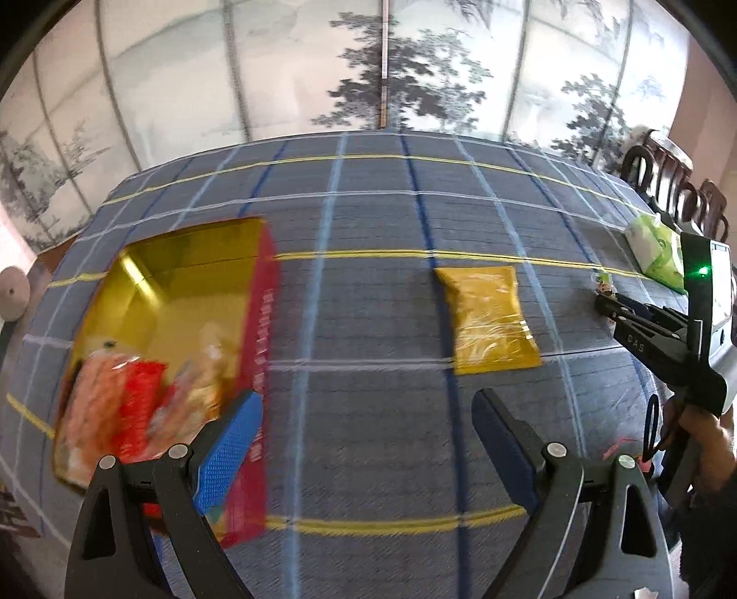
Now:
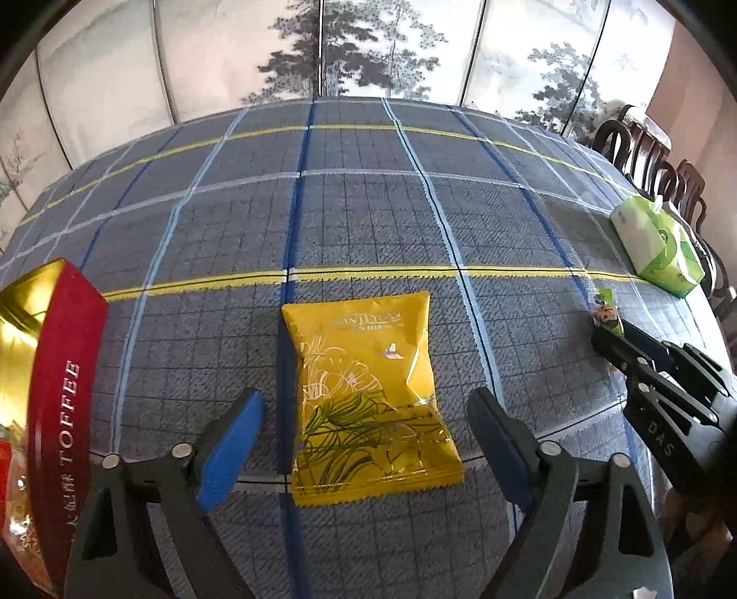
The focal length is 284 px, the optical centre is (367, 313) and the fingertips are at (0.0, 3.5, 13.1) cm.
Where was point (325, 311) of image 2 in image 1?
[462, 271]
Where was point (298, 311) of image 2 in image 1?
[446, 270]
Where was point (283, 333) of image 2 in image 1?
[436, 283]
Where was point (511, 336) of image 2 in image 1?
[557, 297]
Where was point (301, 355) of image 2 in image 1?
[455, 291]
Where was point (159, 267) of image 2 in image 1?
[328, 240]
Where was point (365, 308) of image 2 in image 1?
[482, 271]
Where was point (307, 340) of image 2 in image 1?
[458, 283]
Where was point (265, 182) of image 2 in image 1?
[393, 195]
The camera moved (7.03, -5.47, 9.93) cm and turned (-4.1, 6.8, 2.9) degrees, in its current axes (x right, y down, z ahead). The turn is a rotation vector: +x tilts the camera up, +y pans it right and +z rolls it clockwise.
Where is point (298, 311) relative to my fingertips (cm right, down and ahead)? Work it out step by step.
Match in image 1: (446, 270)
Lens distortion: small
With the camera's turn undone = (446, 270) rotated by (4.1, -6.8, -2.9) degrees = (409, 247)
Parallax in x = 409 - 298 = 111 px
Pixels from centre = 409 - 367 = 42 px
Depth = (focal length * move right - pixels from centre * move ahead) / parallax = (284 * 7.03 - 42 * 9.93) / 111 = (1996.52 - 417.06) / 111 = 1579.46 / 111 = 14.2 cm
Right of the camera = (x - centre x) * depth / focal length = (298 - 367) * 14.2 / 284 = -3.4 cm
Down from the camera = (y - centre y) * depth / focal length = (311 - 313) * 14.2 / 284 = -0.1 cm
From the fingertips = (right, down, depth) - fingertips = (-3.4, -0.1, 14.2) - (0.0, 3.5, 13.1) = (-3.4, -3.6, 1.1) cm
Between the fingers? no
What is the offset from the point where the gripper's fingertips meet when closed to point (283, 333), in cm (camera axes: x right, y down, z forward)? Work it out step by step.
Match in image 1: (436, 283)
Lens distortion: small
With the camera's turn undone = (436, 283) rotated by (4.1, -6.8, -2.9) degrees = (400, 261)
Parallax in x = 400 - 283 = 117 px
Pixels from centre = 400 - 367 = 33 px
Depth = (focal length * move right - pixels from centre * move ahead) / parallax = (284 * 7.03 - 33 * 9.93) / 117 = (1996.52 - 327.69) / 117 = 1668.83 / 117 = 14.3 cm
Right of the camera = (x - centre x) * depth / focal length = (283 - 367) * 14.3 / 284 = -4.2 cm
Down from the camera = (y - centre y) * depth / focal length = (333 - 313) * 14.3 / 284 = 1.0 cm
From the fingertips = (right, down, depth) - fingertips = (-4.2, 1.0, 14.3) - (0.0, 3.5, 13.1) = (-4.2, -2.5, 1.2) cm
Between the fingers? no
